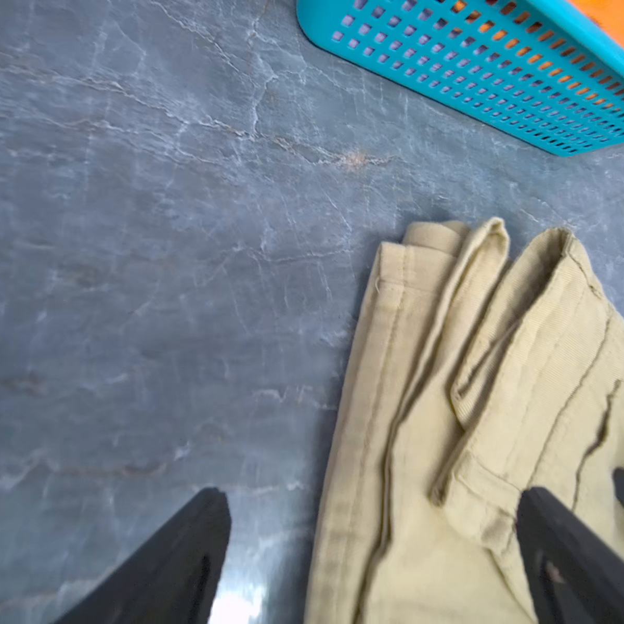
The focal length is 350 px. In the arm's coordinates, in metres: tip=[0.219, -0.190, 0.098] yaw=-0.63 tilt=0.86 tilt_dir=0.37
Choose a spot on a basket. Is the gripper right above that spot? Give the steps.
Basket: at (520, 63)
Where the gripper would land: (268, 457)
Error right in the picture ≈ 0.128 m
Error up in the picture ≈ 0.216 m
Picture right, in the arm's axes = (cos(yaw), sin(yaw)) = (cos(-0.63), sin(-0.63)) = (0.808, -0.589)
Picture up, in the arm's axes = (-sin(yaw), cos(yaw)) = (0.589, 0.808)
Move = error right × picture right + error up × picture up = 0.128 × (0.808, -0.589) + 0.216 × (0.589, 0.808) = (0.231, 0.099) m
New position = tip + move = (0.219, -0.190) + (0.231, 0.099) = (0.450, -0.091) m
Distance to move = √(0.231² + 0.099²) = 0.251 m
Lined up (within 0.02 m)? 0.251 ≥ 0.02, so no
